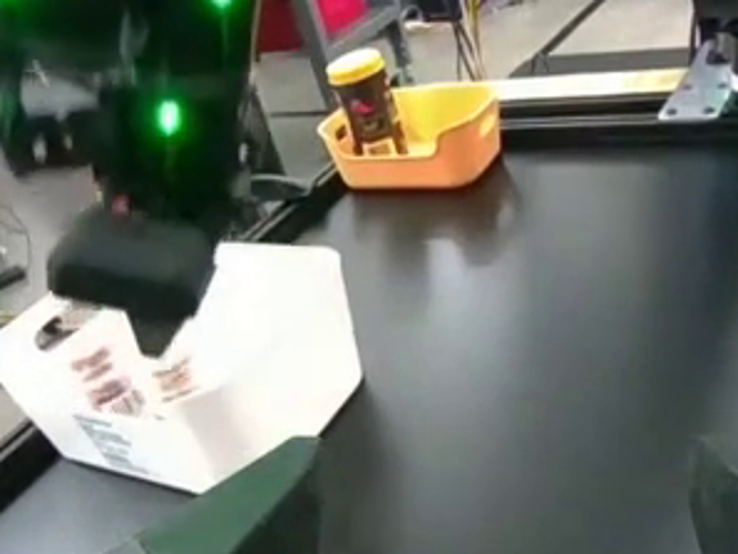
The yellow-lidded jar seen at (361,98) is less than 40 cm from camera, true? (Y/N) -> N.
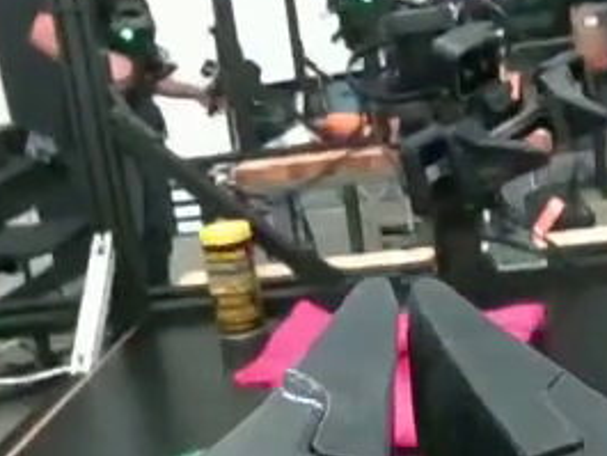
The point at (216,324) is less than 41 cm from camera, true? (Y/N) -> N.
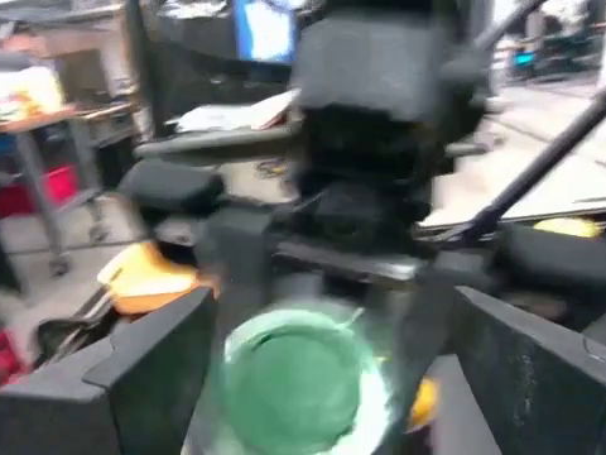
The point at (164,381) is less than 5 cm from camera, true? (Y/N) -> N.
